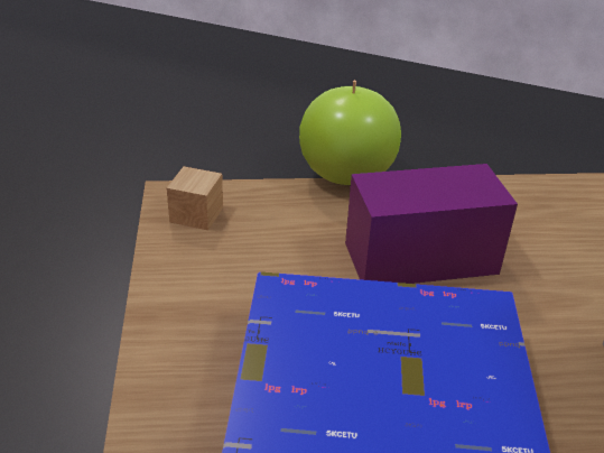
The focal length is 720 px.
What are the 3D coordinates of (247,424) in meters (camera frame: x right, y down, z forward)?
(-0.027, 0.097, 0.355)

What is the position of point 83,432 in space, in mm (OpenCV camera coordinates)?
(-119, 112, 393)

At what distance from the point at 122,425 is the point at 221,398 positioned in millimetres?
56

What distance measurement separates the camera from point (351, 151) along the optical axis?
0.549 meters

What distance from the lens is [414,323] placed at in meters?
0.417

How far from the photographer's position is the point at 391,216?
0.461 meters

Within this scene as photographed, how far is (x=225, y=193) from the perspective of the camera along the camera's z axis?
58.0cm

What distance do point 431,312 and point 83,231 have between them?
26.7 cm

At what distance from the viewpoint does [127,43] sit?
823 millimetres

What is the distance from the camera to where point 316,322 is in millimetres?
414

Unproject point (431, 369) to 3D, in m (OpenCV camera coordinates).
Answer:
(0.069, 0.076, 0.389)

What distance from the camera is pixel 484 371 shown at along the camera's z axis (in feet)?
1.277

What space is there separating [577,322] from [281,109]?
0.352 m

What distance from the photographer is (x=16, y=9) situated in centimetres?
89.5

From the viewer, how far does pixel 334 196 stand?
58.2cm

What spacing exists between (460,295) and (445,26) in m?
0.500
